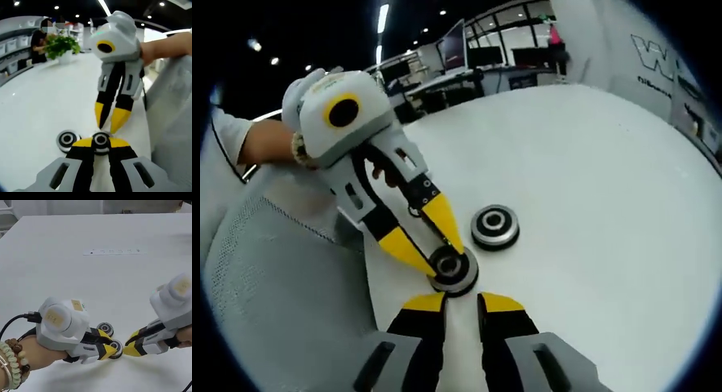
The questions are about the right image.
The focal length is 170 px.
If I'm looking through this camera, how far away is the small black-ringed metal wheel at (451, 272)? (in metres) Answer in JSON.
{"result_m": 0.125}
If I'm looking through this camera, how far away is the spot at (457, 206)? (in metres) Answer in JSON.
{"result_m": 0.199}
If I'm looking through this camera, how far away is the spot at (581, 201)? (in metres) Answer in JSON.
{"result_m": 0.160}
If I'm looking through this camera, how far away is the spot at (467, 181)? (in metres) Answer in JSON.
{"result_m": 0.225}
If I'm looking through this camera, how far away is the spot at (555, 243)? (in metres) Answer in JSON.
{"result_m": 0.139}
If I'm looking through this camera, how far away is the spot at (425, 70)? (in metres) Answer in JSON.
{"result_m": 3.253}
